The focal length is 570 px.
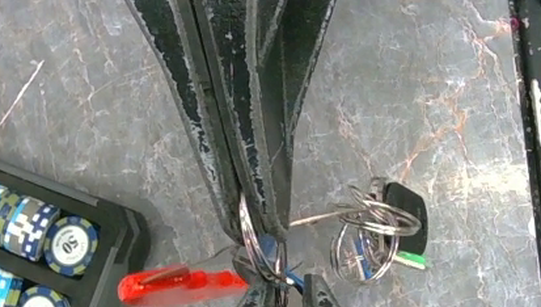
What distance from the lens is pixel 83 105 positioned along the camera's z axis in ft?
1.537

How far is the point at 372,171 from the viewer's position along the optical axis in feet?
1.303

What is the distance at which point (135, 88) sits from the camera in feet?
1.511

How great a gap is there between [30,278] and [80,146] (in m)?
0.121

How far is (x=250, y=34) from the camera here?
111 millimetres

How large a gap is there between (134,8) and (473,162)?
31.6 centimetres

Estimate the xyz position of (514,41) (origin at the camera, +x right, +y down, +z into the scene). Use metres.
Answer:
(0.170, -0.078, 0.398)

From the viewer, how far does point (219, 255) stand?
0.395 metres

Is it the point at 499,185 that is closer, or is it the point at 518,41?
the point at 499,185

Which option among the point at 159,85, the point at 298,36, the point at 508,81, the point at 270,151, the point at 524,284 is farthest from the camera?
the point at 159,85

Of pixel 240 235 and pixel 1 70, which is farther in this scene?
pixel 1 70

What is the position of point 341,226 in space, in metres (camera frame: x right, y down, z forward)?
(0.050, 0.051, 0.391)

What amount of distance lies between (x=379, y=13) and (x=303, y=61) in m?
0.300

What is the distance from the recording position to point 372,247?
0.375 m

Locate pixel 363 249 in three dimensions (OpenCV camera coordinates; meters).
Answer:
(0.063, 0.065, 0.376)

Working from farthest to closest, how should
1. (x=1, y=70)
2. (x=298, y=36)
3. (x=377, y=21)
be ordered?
(x=1, y=70) > (x=377, y=21) > (x=298, y=36)

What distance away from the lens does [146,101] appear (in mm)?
455

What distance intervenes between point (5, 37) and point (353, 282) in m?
0.359

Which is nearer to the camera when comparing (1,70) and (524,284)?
(524,284)

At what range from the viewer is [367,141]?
0.404 metres

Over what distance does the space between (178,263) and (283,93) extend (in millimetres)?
302

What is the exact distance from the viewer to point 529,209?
365 millimetres

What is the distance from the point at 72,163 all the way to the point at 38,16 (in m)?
0.136
